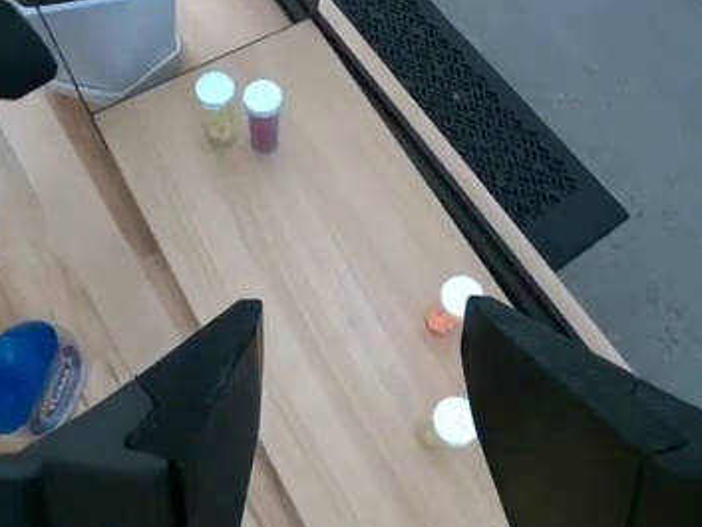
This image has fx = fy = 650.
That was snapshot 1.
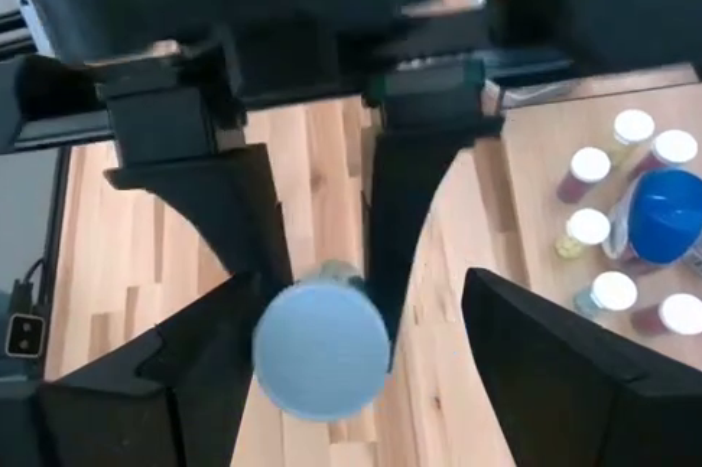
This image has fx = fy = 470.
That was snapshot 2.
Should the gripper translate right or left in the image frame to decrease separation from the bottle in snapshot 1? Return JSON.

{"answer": "left"}

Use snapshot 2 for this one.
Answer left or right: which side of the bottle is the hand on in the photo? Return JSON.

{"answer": "left"}

